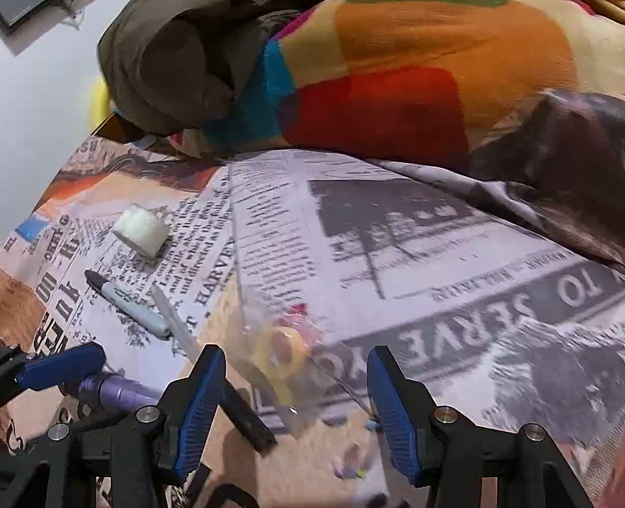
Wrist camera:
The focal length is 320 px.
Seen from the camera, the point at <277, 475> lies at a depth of 111 millimetres.
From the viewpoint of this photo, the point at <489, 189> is 168 millimetres away.
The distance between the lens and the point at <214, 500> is 110 millimetres.
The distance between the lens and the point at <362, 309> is 144 millimetres.
